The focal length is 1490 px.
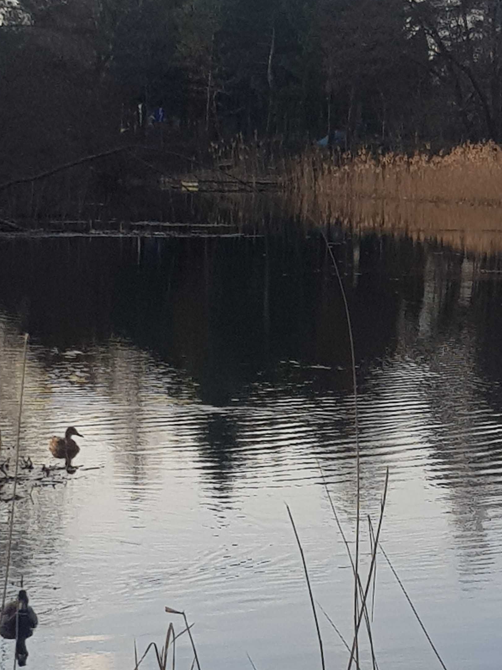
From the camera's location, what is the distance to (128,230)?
975 inches

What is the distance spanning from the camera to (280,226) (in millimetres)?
26414

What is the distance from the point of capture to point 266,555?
5.94 metres

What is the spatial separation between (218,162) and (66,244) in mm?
20640

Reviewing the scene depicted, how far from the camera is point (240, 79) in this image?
51.5 metres

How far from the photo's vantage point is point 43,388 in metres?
10.1

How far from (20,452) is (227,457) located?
109 centimetres

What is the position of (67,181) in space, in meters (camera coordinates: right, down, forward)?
(-3.41, -2.84, 27.85)

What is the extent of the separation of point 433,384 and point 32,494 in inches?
156

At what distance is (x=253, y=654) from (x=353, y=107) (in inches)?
1864

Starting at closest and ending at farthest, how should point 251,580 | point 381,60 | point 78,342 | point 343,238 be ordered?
point 251,580, point 78,342, point 343,238, point 381,60

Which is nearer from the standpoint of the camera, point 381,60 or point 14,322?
point 14,322

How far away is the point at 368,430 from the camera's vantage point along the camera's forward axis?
857 centimetres

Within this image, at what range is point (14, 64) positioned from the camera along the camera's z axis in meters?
26.2

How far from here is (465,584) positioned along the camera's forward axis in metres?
5.53

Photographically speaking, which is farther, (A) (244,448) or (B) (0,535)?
(A) (244,448)

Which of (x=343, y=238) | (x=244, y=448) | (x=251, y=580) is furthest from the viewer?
(x=343, y=238)

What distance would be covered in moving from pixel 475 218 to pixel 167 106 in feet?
91.7

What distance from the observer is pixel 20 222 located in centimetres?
2454

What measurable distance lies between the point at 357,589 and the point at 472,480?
375 cm

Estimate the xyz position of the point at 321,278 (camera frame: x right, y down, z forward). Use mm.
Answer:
(840, -668, 17760)

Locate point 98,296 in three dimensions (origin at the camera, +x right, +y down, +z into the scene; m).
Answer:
(-1.64, -0.41, 16.08)

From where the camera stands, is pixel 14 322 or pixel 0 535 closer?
pixel 0 535
